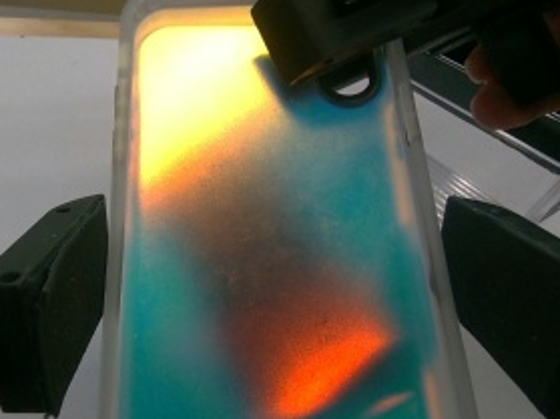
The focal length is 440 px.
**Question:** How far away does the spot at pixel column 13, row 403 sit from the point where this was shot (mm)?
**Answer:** 66 mm.

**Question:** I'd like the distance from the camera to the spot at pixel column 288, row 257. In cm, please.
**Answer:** 8.7 cm.

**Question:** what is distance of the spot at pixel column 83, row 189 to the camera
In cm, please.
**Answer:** 21.6 cm.

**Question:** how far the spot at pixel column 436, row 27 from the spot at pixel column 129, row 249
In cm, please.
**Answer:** 12.3 cm.

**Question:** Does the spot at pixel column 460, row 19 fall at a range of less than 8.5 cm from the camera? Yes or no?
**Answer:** No.

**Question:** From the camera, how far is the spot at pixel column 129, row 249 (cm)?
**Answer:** 8.4 cm.

